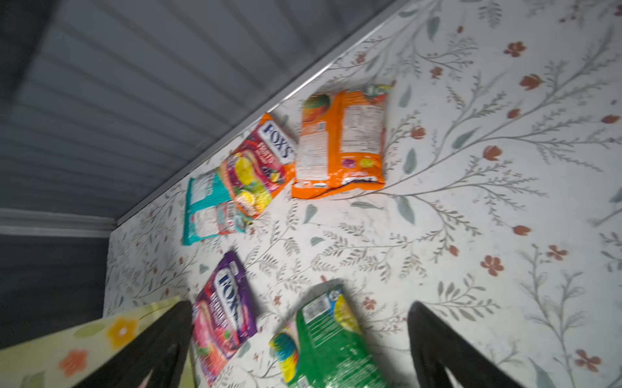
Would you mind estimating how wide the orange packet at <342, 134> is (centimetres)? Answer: roughly 11.7 centimetres
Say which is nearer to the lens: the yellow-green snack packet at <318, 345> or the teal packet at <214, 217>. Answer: the yellow-green snack packet
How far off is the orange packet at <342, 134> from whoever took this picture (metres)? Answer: roughly 0.285 metres
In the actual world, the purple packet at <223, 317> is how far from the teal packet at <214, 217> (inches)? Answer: roughly 6.1 inches
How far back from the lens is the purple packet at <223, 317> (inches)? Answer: roughly 13.2 inches
